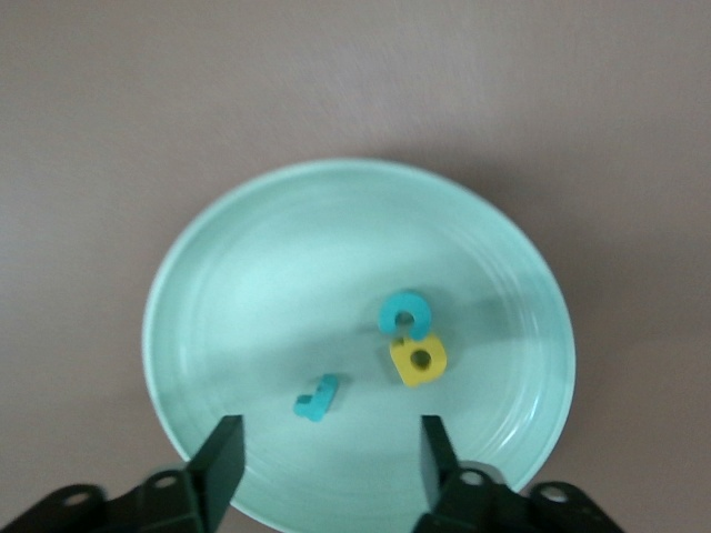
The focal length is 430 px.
Is the green plate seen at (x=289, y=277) positioned to the left or right of the gripper in this frame?
Answer:
left
With 6 centimetres more along my pointing direction, would I still be short of the green plate? (yes/no)
Answer:
no
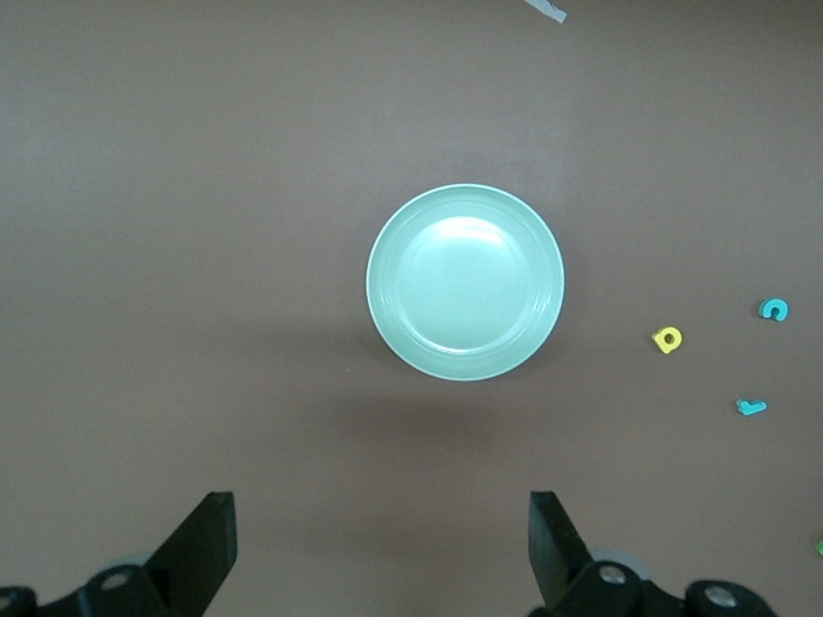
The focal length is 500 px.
Is the green plate seen at (x=464, y=283) positioned to the left or right of the gripper in this frame?
Answer:
right
With 20 centimetres more along my pointing direction, would I still be short of the green plate seen at (x=464, y=283)? (yes/no)
Answer:
yes
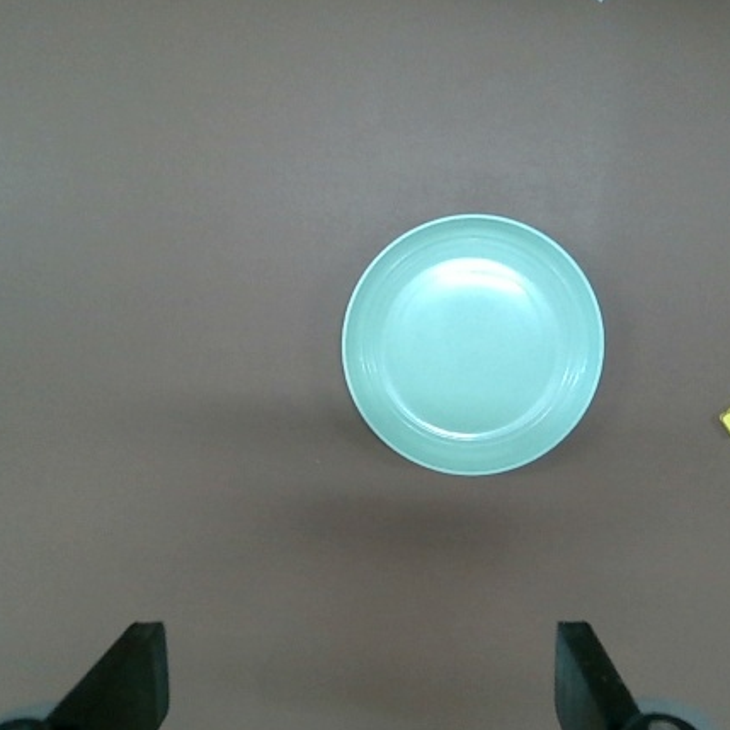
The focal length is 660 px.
Is the green plate seen at (x=472, y=347) positioned to the left or right of the gripper in this frame?
Answer:
right
With 20 centimetres more along my pointing direction, would I still be short of the green plate seen at (x=472, y=347)? (yes/no)
Answer:
yes
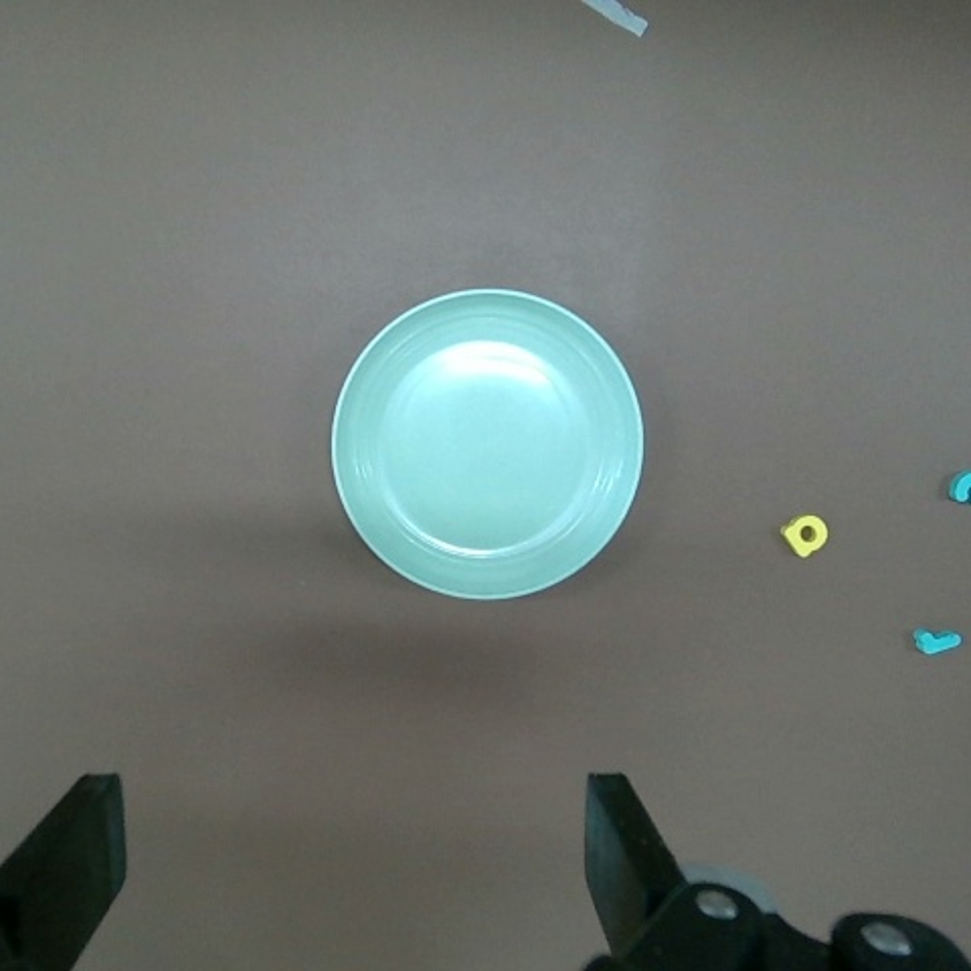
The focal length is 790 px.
Is the green plate seen at (x=486, y=448) positioned to the left or right of the gripper in this frame?
Answer:
right
With 19 centimetres more along my pointing direction, would I still be short of the green plate seen at (x=486, y=448)? (yes/no)
Answer:
yes
